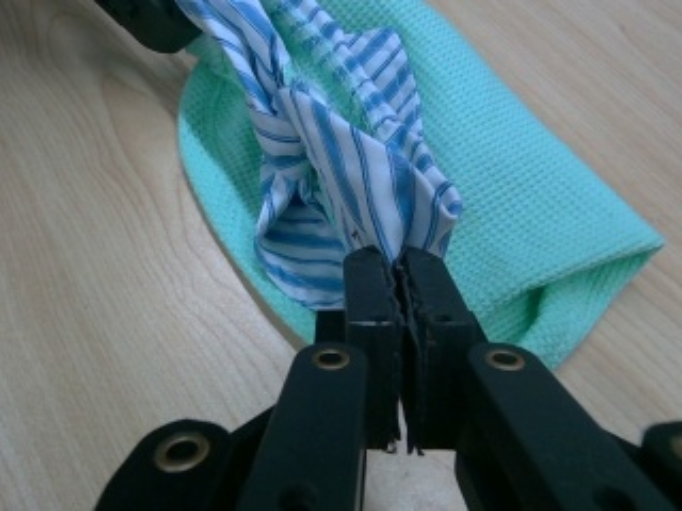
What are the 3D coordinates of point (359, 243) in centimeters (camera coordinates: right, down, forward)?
(0.4, -0.3, 11.0)

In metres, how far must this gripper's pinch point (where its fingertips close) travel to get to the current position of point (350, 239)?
0.013

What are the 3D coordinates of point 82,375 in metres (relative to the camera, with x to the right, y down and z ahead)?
(-0.069, 0.032, 0.125)

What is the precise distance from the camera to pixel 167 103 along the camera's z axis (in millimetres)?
175

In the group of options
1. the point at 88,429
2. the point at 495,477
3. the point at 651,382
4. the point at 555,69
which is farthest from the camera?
the point at 555,69

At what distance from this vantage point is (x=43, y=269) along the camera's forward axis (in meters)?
0.138

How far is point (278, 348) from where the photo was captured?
0.134m

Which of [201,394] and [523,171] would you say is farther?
[523,171]

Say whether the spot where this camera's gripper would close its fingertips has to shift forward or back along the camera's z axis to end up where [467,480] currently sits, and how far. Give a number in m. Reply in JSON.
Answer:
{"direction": "back", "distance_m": 0.041}

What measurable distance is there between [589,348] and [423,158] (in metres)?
0.082

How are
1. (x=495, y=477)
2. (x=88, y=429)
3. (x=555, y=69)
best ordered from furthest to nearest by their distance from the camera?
(x=555, y=69)
(x=88, y=429)
(x=495, y=477)

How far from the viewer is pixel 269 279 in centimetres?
13.2

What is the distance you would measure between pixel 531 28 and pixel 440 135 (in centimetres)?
11.5

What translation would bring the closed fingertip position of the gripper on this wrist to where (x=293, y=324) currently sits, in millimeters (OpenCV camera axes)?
(-24, 12, 13)

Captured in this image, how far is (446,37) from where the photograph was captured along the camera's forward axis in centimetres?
16.8

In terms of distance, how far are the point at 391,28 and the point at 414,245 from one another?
0.322ft

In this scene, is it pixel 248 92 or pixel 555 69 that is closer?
pixel 248 92

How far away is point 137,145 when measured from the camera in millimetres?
164

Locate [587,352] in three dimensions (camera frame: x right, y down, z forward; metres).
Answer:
(0.078, 0.031, 0.144)

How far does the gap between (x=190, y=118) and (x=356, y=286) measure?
114 millimetres

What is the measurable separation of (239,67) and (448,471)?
12.1cm

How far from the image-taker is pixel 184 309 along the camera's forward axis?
0.449 feet

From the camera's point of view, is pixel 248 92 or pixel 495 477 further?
pixel 248 92

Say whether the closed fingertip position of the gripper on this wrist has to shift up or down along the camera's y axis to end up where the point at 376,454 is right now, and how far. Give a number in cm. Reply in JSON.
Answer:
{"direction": "down", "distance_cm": 4.7}

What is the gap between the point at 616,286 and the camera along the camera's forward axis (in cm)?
15.2

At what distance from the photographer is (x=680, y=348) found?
0.149 m

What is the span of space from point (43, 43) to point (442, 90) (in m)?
0.156
